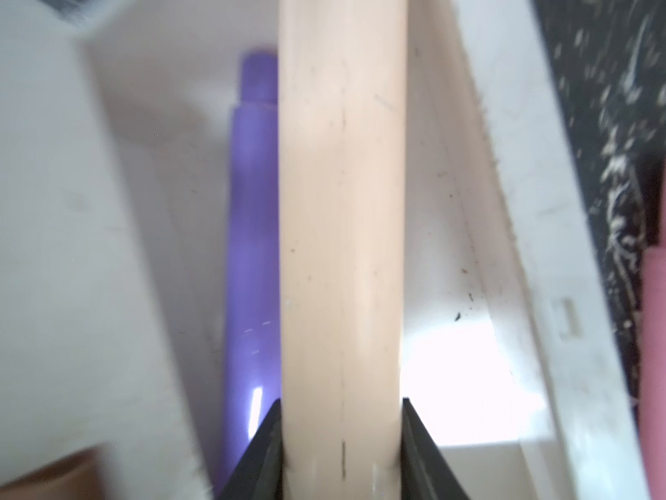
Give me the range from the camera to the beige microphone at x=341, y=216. approximately 6.5cm
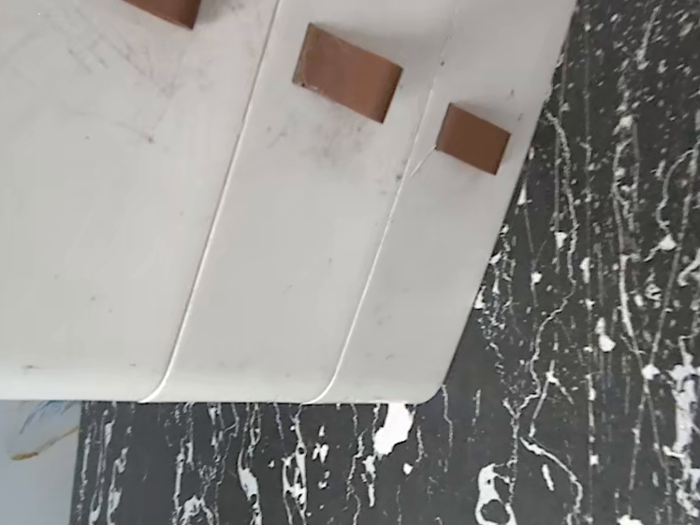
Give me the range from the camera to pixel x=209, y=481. approximately 50.5cm
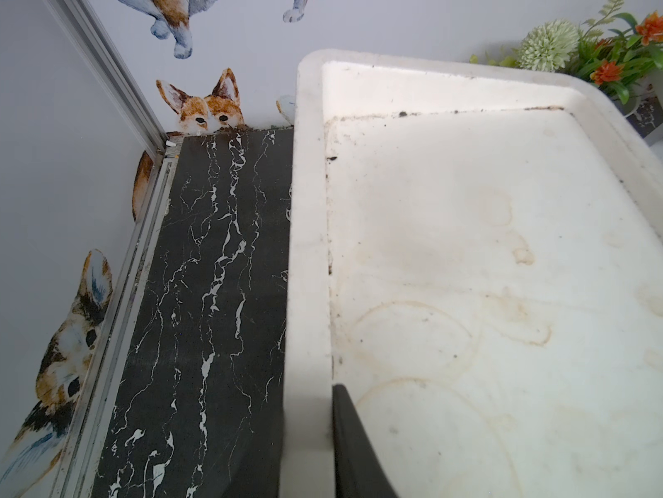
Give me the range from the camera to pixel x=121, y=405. approximately 32.3cm
